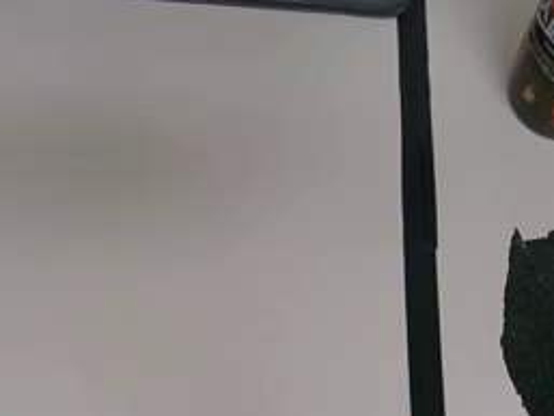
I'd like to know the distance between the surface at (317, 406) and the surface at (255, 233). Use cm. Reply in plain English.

roughly 10 centimeters

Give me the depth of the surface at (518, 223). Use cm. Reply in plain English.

It's 48 centimeters away.

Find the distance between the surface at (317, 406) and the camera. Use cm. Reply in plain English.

Maybe 43 centimeters.

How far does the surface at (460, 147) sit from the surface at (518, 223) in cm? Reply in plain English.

Roughly 6 centimeters in a straight line.

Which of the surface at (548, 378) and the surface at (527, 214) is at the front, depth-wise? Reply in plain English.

The surface at (548, 378), it seems.

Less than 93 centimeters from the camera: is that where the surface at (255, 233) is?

Yes

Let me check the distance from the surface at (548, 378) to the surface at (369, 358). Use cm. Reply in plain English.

Roughly 35 centimeters.

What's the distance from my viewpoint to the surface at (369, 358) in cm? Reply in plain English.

The surface at (369, 358) sits about 44 centimeters away.

